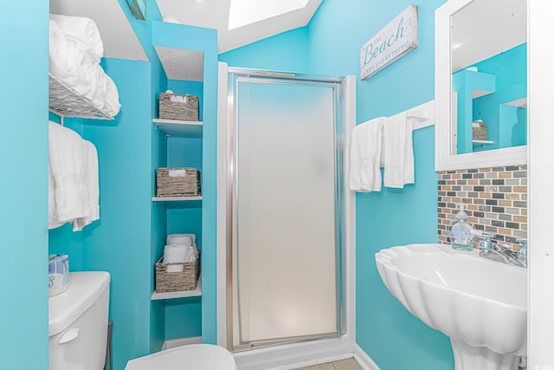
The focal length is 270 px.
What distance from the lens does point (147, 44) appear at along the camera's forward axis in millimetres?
1517

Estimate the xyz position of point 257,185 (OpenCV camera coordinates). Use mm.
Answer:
(-128, 6, 1769)

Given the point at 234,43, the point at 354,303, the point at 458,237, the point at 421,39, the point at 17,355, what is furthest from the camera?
the point at 234,43

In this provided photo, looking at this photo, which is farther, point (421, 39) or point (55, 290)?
point (421, 39)

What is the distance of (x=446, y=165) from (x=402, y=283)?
625 millimetres

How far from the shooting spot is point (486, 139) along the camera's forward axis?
0.99 m

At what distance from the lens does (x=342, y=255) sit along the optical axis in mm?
1904

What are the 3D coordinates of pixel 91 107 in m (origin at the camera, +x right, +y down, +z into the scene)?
(-0.74, -0.31, 1.07)

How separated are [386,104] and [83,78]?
143cm

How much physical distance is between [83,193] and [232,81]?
1.08m

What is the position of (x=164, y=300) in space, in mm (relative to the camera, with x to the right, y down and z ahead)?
(-863, 887, 2076)

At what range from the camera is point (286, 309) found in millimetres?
1816

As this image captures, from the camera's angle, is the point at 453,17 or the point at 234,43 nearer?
the point at 453,17

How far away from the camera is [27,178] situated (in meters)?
0.59

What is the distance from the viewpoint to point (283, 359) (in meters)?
1.77

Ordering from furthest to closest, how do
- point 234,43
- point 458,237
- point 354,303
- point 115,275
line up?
point 234,43, point 354,303, point 115,275, point 458,237

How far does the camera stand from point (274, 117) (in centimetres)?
179

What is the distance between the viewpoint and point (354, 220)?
1907 millimetres

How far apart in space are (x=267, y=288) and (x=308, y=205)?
617 millimetres

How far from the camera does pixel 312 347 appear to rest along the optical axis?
71.9 inches

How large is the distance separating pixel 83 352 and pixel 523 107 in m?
1.75

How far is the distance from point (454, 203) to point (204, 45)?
5.25ft

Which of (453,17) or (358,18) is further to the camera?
(358,18)
